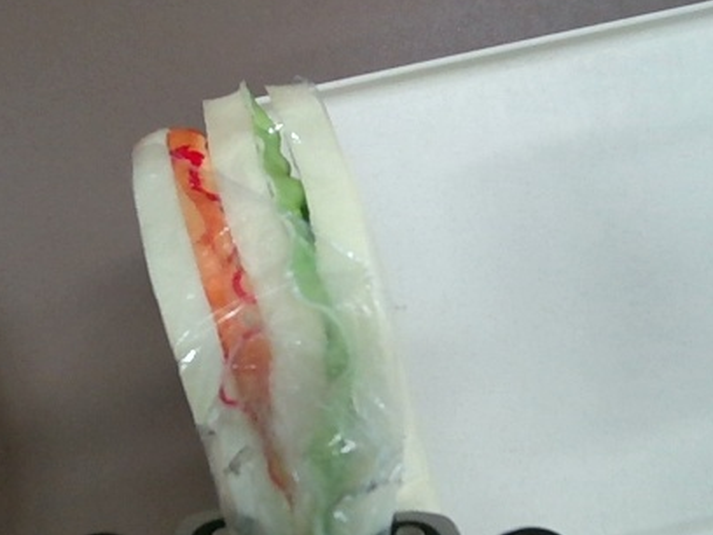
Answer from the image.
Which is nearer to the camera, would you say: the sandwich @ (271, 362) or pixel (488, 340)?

The sandwich @ (271, 362)

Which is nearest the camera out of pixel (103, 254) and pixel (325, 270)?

Pixel (325, 270)

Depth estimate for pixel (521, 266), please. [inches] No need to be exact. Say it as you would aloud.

Thirteen inches

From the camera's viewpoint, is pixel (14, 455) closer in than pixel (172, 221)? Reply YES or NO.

NO

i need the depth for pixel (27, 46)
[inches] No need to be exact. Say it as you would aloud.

Thirteen inches

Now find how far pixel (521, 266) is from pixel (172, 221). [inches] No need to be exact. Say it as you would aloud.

Eight inches

